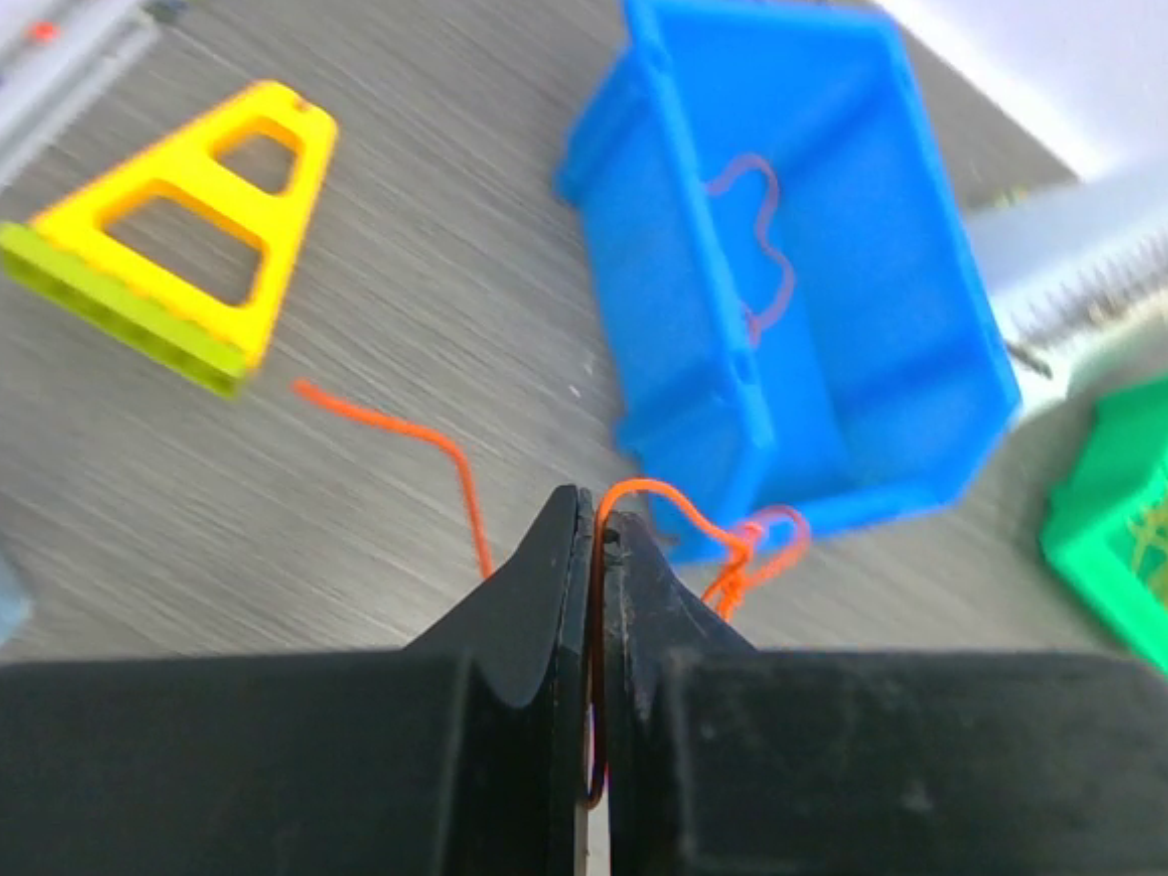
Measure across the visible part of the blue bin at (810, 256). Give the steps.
Physical size ≈ 17.3 cm
Edge pixels: (597, 291), (956, 206)
Apparent size = √((956 - 597)² + (291 - 206)²) = 369 px
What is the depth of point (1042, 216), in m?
0.444
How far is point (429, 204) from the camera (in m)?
0.419
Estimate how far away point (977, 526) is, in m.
0.509
